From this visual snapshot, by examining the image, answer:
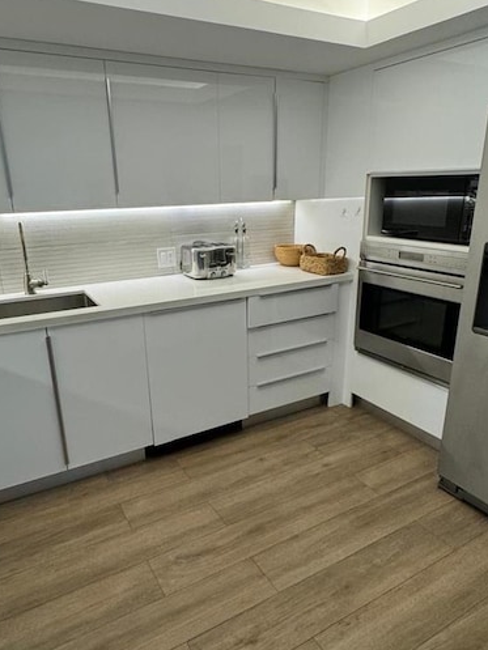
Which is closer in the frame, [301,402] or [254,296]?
[254,296]

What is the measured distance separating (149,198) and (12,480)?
163 cm

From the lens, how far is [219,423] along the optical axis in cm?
267

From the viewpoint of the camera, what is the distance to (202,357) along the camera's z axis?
2521 millimetres

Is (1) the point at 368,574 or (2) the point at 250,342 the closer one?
(1) the point at 368,574

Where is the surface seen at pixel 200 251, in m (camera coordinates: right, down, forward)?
(-0.26, -0.44, 2.70)

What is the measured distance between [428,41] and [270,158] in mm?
1024

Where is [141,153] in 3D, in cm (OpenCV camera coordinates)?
(-56, -94, 246)

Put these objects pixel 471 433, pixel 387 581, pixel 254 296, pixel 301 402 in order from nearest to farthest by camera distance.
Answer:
pixel 387 581
pixel 471 433
pixel 254 296
pixel 301 402

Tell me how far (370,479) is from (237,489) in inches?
28.0

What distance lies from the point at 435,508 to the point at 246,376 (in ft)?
3.88

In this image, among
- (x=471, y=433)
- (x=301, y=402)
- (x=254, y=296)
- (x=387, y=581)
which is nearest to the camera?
(x=387, y=581)

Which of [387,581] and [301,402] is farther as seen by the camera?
[301,402]

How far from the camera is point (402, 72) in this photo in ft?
8.09

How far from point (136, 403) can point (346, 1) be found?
2.34m

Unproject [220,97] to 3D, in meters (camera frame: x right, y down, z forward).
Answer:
(-0.14, -1.32, 2.64)

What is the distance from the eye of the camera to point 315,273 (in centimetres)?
290

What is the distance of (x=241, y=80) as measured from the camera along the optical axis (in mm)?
2683

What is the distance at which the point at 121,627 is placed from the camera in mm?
1600

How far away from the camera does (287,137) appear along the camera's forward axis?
2.93 meters

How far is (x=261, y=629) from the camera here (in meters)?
1.60

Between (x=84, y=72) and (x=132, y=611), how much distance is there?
2.43 m

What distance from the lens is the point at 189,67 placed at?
2496mm
